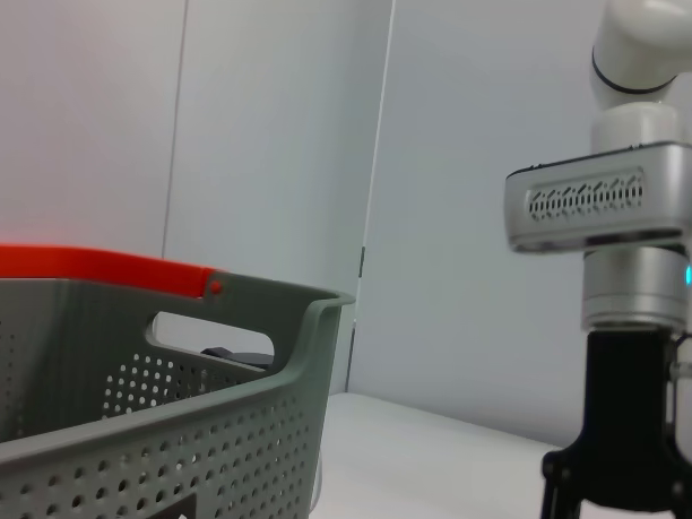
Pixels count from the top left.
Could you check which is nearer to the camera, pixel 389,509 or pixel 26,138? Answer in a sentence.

The closer one is pixel 26,138.

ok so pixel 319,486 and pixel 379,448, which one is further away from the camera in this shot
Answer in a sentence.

That's pixel 379,448.

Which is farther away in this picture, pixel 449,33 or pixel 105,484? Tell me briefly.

Pixel 449,33.

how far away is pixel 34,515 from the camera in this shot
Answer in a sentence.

I'd say 22.5 centimetres.

